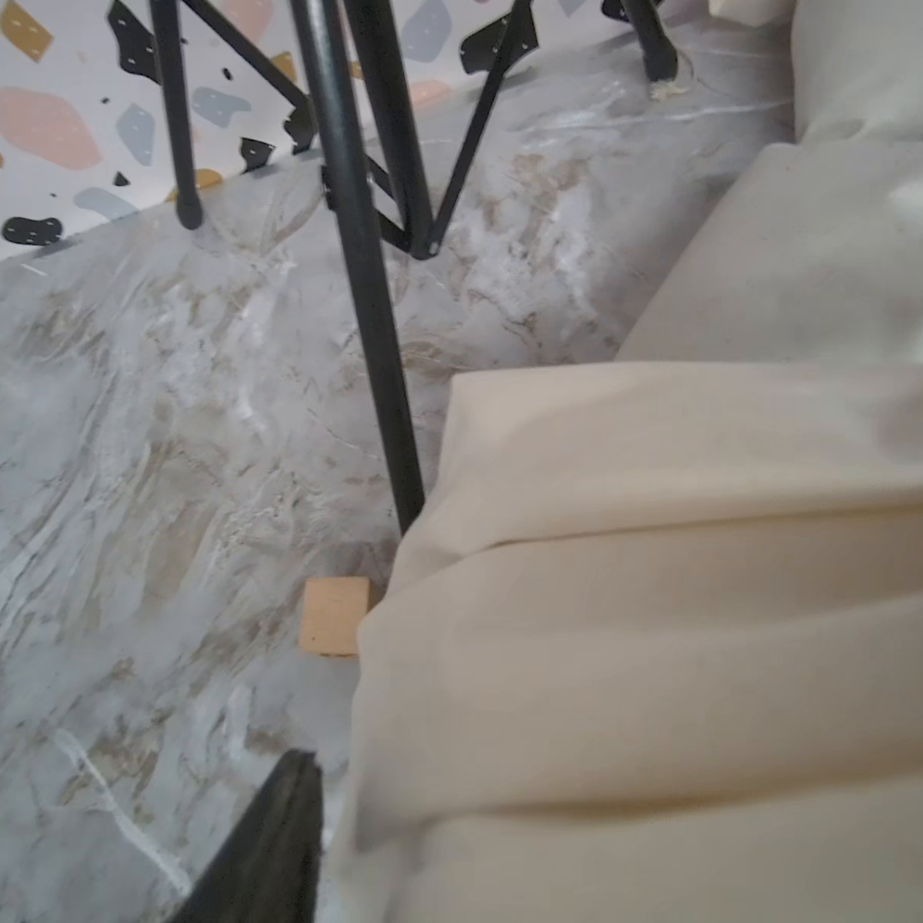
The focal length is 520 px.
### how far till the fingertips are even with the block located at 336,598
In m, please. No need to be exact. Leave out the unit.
0.12

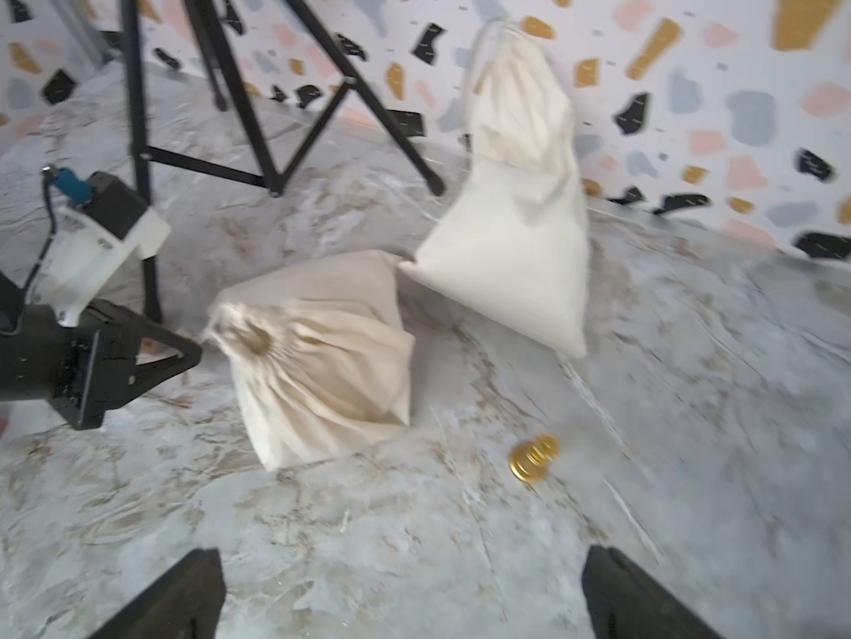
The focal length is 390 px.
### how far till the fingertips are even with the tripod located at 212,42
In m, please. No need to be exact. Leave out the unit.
0.32

